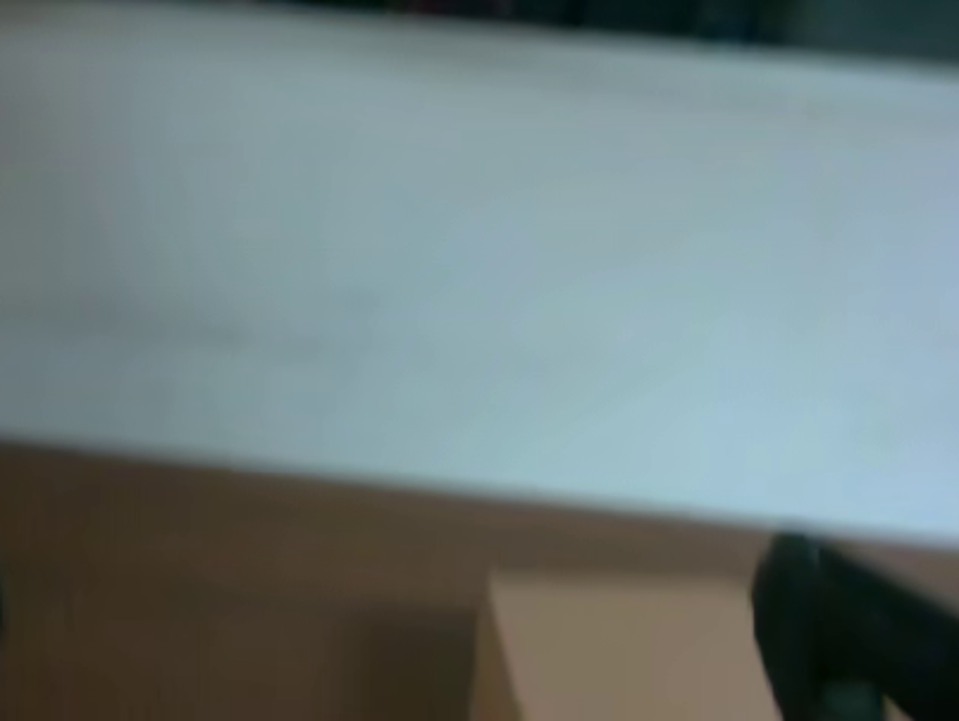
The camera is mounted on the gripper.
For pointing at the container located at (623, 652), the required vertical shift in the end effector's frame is down.
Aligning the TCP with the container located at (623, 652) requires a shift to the right.
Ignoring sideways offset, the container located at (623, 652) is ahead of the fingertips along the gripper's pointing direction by 19.0 centimeters.
